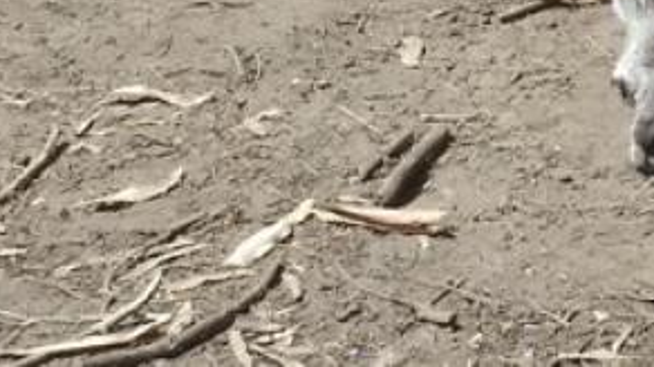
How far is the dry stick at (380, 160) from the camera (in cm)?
663.7
